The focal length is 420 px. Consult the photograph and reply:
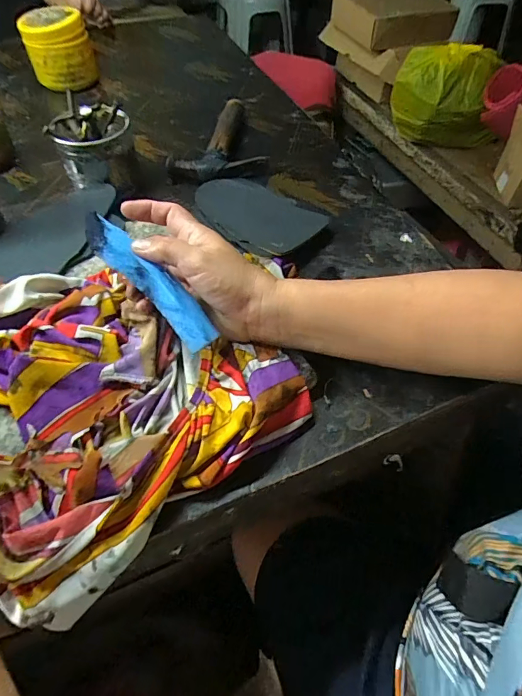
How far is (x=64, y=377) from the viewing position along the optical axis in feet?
1.012

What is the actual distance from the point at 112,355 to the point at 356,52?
3.789 feet

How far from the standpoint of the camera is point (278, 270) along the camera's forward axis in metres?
0.407

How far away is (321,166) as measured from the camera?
537 millimetres

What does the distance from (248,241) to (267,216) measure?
0.044m

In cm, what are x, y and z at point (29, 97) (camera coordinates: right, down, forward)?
(-37.2, -40.4, 67.0)

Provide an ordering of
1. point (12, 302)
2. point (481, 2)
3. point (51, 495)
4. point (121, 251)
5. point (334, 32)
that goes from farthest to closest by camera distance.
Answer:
point (481, 2), point (334, 32), point (12, 302), point (121, 251), point (51, 495)

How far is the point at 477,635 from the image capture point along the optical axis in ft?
1.008

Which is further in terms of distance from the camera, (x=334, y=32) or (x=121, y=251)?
(x=334, y=32)

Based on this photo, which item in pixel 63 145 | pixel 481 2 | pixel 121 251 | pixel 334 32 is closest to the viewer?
pixel 121 251

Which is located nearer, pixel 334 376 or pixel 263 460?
pixel 263 460

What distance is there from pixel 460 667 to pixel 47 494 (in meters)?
0.301

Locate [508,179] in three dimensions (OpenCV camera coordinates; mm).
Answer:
(551, -375, 893)

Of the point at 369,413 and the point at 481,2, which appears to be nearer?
the point at 369,413

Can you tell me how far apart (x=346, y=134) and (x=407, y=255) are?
1.079 meters

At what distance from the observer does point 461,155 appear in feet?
3.379

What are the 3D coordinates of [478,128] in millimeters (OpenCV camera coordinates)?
(526, -532, 964)

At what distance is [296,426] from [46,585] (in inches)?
7.16

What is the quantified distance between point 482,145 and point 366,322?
97.3 centimetres

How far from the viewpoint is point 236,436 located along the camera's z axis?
304 mm

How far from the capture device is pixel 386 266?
1.395ft

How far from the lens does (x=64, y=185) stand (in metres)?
0.508

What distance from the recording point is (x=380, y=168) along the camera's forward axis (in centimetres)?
122.5
